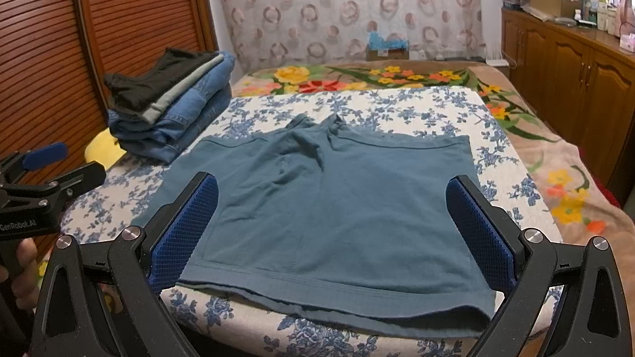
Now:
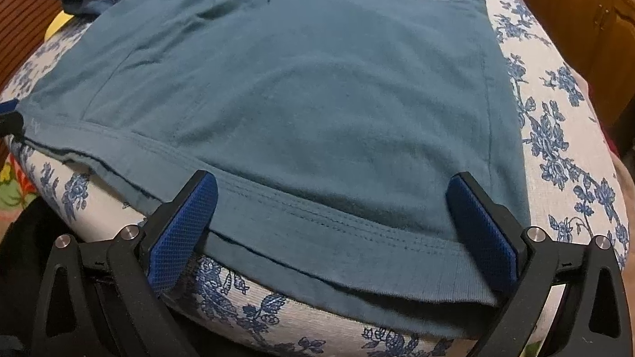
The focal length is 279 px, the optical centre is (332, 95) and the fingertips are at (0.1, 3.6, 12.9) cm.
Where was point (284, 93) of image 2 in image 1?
[354, 238]
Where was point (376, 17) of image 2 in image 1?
[398, 177]
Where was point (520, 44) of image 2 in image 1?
[494, 170]
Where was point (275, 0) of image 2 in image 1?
[327, 169]
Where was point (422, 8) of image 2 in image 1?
[426, 160]
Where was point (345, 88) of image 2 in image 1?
[388, 231]
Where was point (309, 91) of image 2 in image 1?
[368, 235]
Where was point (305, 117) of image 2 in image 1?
[370, 251]
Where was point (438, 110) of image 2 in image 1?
[441, 235]
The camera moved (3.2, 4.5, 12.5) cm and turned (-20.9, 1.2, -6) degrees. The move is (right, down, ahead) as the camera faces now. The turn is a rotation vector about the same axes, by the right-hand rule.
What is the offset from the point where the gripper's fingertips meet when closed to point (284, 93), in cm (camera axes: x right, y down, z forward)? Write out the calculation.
Match in image 1: (354, 238)
Lens distortion: noticeable, but triangulation still works here
With the camera's turn undone = (354, 238) rotated by (20.9, -1.2, 6) degrees = (338, 127)
Parallax in x = 338 - 284 = 54 px
Pixels from centre = 338 - 332 = 6 px
Depth = (focal length * move right - pixels from centre * move ahead) / parallax = (279 * 3.2 - 6 * 12.5) / 54 = (892.8 - 75) / 54 = 817.8 / 54 = 15.1 cm
Right of the camera = (x - centre x) * depth / focal length = (284 - 332) * 15.1 / 279 = -2.6 cm
Down from the camera = (y - centre y) * depth / focal length = (93 - 95) * 15.1 / 279 = -0.1 cm
Offset = (right, down, depth) - fingertips = (-2.6, -0.1, 15.1) - (0.1, 3.6, 12.9) = (-2.7, -3.7, 2.2) cm
If I closed now, would that point be between the fingertips? no
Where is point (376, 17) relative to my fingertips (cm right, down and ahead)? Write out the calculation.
Match in image 1: (398, 177)
Lens distortion: too large to triangulate
Estimated depth ~ 20.5 cm
Right of the camera ~ 3.4 cm
Down from the camera ~ -5.9 cm
Offset = (right, down, depth) - fingertips = (3.4, -5.9, 20.5) - (0.1, 3.6, 12.9) = (3.3, -9.5, 7.6) cm
If I closed now, would that point be between the fingertips? no
